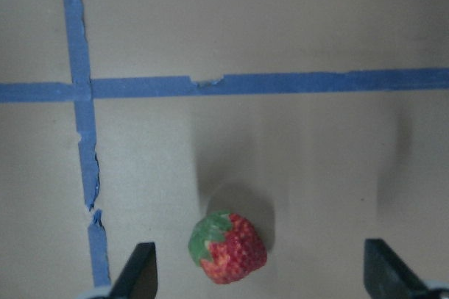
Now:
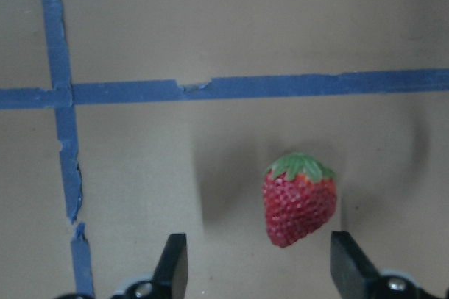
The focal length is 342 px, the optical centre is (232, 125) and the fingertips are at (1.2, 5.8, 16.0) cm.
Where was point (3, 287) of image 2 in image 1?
[22, 270]
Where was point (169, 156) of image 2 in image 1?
[183, 148]
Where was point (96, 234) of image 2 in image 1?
[112, 221]
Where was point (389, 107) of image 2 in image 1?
[392, 104]
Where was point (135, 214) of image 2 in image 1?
[149, 202]
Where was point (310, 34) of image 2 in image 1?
[319, 34]
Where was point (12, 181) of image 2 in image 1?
[33, 170]
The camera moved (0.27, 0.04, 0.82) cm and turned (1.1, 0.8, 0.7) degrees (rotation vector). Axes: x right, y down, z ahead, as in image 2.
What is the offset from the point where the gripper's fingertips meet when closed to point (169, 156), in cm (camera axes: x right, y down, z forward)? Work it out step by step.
Same point in image 1: (183, 148)
Lens distortion: small
Without the rotation = (183, 148) rotated by (-1.1, -0.8, -0.7) degrees = (178, 155)
Disparity in x = 178 - 169 = 9 px, too small to triangulate
Estimated depth ≈ 16.4 cm
Right of the camera = (x - centre x) · depth / focal length = (169 - 232) · 16.4 / 342 = -3.0 cm
Down from the camera = (y - centre y) · depth / focal length = (156 - 125) · 16.4 / 342 = 1.5 cm
Offset = (right, down, depth) - fingertips = (-3.0, 1.5, 16.4) - (1.2, 5.8, 16.0) = (-4.2, -4.3, 0.4) cm
Is that point where the fingertips would close? no
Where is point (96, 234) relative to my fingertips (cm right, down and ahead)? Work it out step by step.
Same point in image 1: (112, 221)
Lens distortion: small
Without the rotation = (112, 221) rotated by (-1.1, -0.8, -0.7) degrees = (107, 230)
Disparity in x = 107 - 96 = 11 px
Pixels from centre = 107 - 232 = -125 px
Depth = (focal length · move right - pixels from centre · move ahead) / disparity = (342 · 0.27 - (-125) · 0.82) / 11 = (92.34 - (-102.5)) / 11 = 194.84 / 11 = 17.7 cm
Right of the camera = (x - centre x) · depth / focal length = (96 - 232) · 17.7 / 342 = -7.0 cm
Down from the camera = (y - centre y) · depth / focal length = (234 - 125) · 17.7 / 342 = 5.6 cm
Offset = (right, down, depth) - fingertips = (-7.0, 5.6, 17.7) - (1.2, 5.8, 16.0) = (-8.2, -0.2, 1.7) cm
Is that point where the fingertips would close? no
